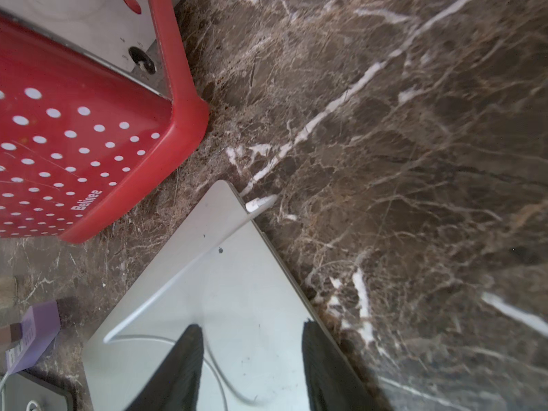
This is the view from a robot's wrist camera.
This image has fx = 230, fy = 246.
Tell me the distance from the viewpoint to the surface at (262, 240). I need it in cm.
15.9

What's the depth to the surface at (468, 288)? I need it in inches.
4.8

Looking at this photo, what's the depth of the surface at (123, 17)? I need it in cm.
15.6

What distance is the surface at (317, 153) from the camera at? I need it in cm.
15.9

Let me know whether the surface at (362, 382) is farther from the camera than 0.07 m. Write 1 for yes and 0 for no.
1

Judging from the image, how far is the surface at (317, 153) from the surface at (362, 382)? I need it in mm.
131

